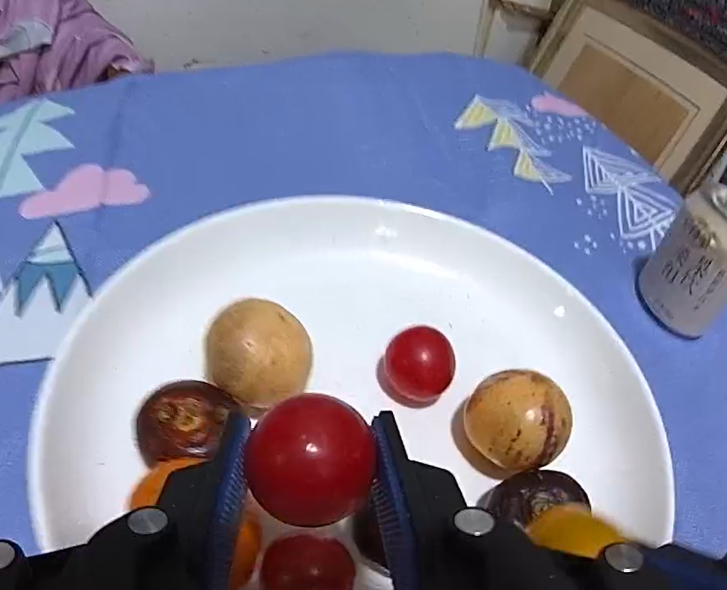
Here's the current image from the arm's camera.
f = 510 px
(1) i need the depth for the spot at column 241, row 28
(a) 111.5 cm (b) 66.9 cm (c) 185.7 cm (d) 40.2 cm
Solution: a
(2) Would you say the spot at column 421, row 511 sits under 11 cm away from the camera?
(a) Yes (b) No
Solution: a
(3) Depth-wise, which is further back, the spot at column 174, row 8 or the spot at column 309, row 429?
(a) the spot at column 309, row 429 (b) the spot at column 174, row 8
Solution: b
(4) Quick one: depth of the spot at column 578, row 284?
(a) 62.5 cm (b) 30.9 cm (c) 255.0 cm (d) 126.2 cm
Solution: b
(5) please estimate depth for the spot at column 351, row 61
(a) 48.0 cm (b) 74.2 cm
Solution: a
(6) Estimate the camera's range to the spot at column 80, row 42.
(a) 69.4 cm (b) 145.1 cm
Solution: a
(7) What's the length of the vector from the spot at column 80, row 42 to the spot at column 309, row 429?
(a) 50.4 cm (b) 89.1 cm
Solution: b
